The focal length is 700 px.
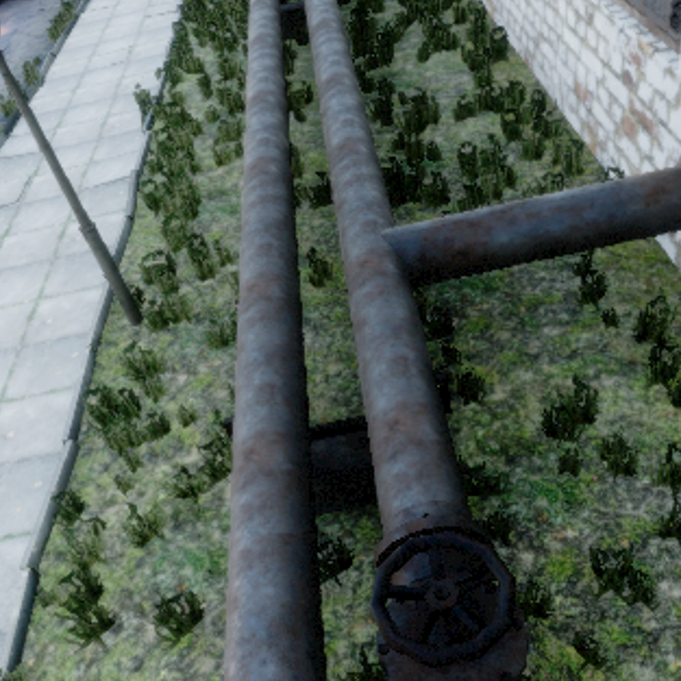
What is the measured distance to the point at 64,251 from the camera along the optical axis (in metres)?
10.5

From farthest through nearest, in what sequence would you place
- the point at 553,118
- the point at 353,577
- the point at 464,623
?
the point at 553,118 > the point at 353,577 > the point at 464,623

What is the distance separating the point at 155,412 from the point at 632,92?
6.17 metres

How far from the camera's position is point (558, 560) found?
16.6 feet

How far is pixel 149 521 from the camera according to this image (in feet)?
19.2

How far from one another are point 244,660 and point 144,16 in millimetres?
18705

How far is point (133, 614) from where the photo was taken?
5481 mm

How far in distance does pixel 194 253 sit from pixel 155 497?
147 inches

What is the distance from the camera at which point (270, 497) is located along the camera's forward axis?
4.48 metres

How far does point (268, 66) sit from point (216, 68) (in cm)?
492

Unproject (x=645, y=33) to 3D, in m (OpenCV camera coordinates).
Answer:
(3.18, -3.13, 7.60)

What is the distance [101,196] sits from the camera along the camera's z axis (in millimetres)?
11619

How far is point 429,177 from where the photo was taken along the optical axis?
392 inches

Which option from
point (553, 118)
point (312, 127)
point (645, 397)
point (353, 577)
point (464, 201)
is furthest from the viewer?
point (312, 127)

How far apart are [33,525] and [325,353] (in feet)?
10.9

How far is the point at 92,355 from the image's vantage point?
8205mm

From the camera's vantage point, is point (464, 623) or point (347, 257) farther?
point (347, 257)

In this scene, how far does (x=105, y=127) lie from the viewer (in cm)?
1389

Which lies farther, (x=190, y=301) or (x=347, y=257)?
(x=190, y=301)

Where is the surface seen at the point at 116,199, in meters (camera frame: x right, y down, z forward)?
(-3.48, -2.11, 11.44)

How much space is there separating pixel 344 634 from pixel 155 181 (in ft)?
25.6

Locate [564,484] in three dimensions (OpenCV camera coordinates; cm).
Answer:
(186, 121, 559)

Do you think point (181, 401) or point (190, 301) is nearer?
point (181, 401)
